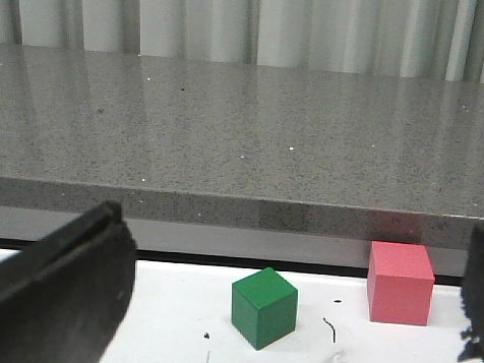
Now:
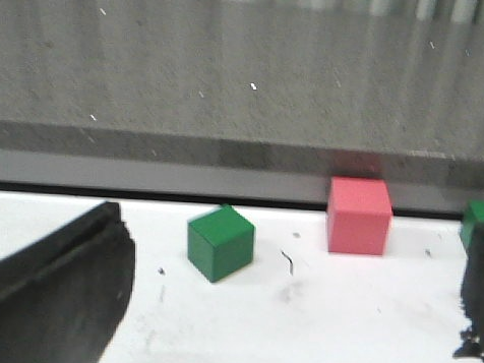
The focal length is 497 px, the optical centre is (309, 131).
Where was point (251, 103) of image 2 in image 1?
[290, 165]
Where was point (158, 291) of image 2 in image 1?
[204, 356]
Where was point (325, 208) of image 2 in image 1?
[366, 274]
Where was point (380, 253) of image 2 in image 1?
[424, 322]
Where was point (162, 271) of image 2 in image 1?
[207, 336]
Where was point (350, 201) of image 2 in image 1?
[391, 266]
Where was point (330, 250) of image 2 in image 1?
[373, 318]
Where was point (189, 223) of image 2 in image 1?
[233, 285]
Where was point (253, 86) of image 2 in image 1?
[291, 149]
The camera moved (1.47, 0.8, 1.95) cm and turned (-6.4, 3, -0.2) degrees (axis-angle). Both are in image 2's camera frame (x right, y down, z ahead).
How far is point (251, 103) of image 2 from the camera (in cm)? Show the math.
Same point in image 1: (290, 165)
Lens distortion: small
Without the rotation = (290, 165) rotated by (6.4, -3, 0.2) degrees = (264, 109)
Parallax in x = 264 - 251 = 13 px
Pixels from centre = 264 - 309 = -45 px
Depth = (focal length * move right - pixels from centre * move ahead) / parallax = (497 * 1.47 - (-45) * 1.95) / 13 = (730.59 - (-87.75)) / 13 = 818.34 / 13 = 62.9 cm
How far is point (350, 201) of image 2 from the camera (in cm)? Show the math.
Same point in image 1: (391, 266)
Lens distortion: small
Without the rotation = (391, 266) rotated by (6.4, -3, 0.2) degrees = (362, 207)
Parallax in x = 362 - 350 = 12 px
Pixels from centre = 362 - 309 = 53 px
Depth = (focal length * move right - pixels from centre * move ahead) / parallax = (497 * 1.47 - 53 * 1.95) / 12 = (730.59 - 103.35) / 12 = 627.24 / 12 = 52.3 cm
